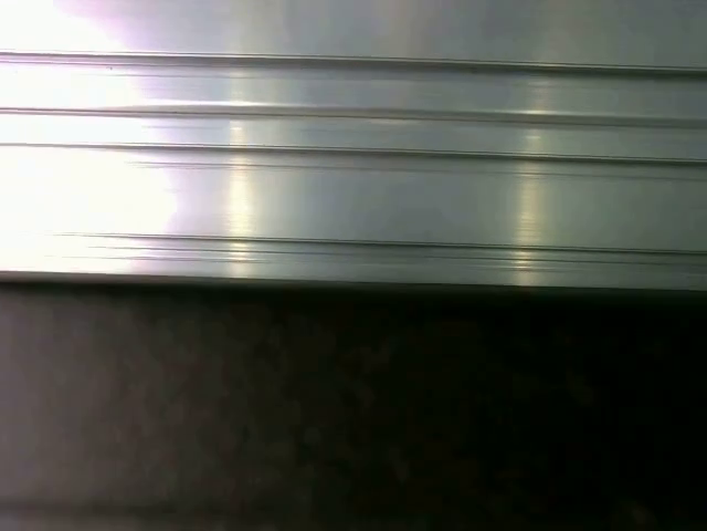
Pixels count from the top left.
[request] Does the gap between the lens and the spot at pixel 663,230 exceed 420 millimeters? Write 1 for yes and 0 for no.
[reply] 0
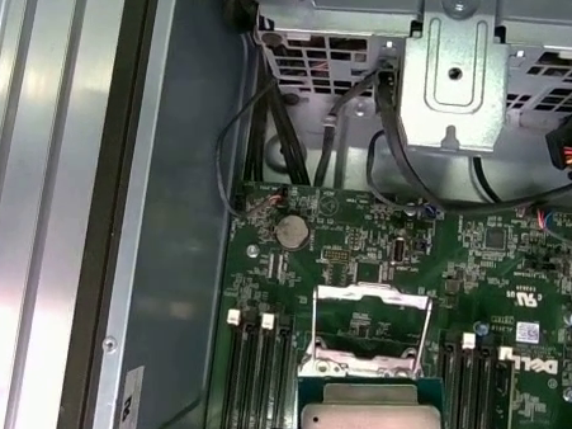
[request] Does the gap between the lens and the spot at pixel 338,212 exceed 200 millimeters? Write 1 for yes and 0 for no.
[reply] 1
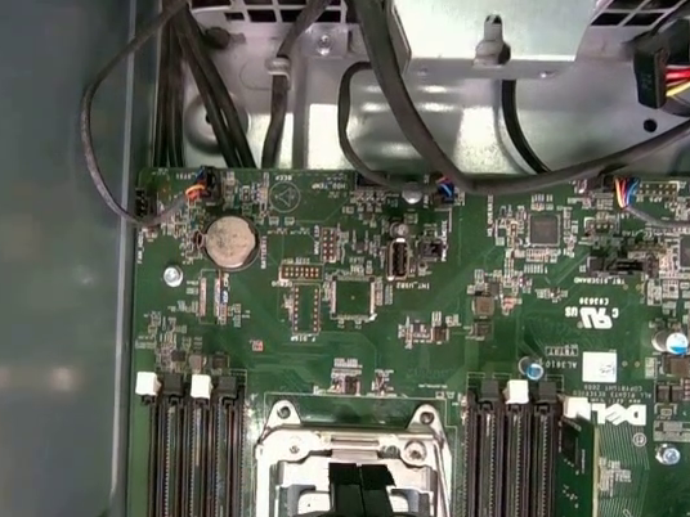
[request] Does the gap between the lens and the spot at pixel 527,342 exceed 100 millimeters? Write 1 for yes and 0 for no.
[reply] 1
